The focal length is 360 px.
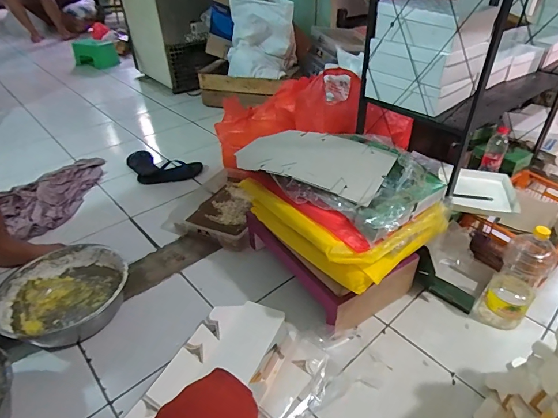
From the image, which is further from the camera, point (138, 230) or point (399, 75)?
point (138, 230)

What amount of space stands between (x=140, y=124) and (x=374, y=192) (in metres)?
1.962

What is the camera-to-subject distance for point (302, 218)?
2.709 feet

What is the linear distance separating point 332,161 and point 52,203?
1.030 meters

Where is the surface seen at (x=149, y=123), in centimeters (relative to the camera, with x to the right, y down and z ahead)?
(-80.7, -53.9, 236.7)

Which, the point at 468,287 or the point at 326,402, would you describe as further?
the point at 468,287

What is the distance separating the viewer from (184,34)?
213.6 centimetres

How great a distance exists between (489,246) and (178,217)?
1.006 m

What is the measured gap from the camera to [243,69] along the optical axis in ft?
6.456

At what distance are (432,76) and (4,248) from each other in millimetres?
1269

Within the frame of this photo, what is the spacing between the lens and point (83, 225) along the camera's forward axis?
50.51 inches

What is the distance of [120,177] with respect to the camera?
151.8 cm

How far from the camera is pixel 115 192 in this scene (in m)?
1.438

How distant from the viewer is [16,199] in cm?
133.3

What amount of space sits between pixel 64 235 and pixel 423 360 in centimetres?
116.1

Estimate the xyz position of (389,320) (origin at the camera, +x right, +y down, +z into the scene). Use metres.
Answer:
(0.295, 0.299, 0.946)

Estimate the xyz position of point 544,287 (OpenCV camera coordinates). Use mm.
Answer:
(828, 246, 1065)

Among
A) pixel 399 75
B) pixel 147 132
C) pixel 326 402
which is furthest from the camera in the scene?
pixel 147 132

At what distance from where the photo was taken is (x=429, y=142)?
1516 mm

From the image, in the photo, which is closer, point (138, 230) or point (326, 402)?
point (326, 402)

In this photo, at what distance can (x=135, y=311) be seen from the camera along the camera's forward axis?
3.334 feet

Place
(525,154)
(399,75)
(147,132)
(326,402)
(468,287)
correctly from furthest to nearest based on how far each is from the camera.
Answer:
(147,132) → (525,154) → (468,287) → (399,75) → (326,402)

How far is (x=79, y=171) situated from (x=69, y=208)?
21.4cm
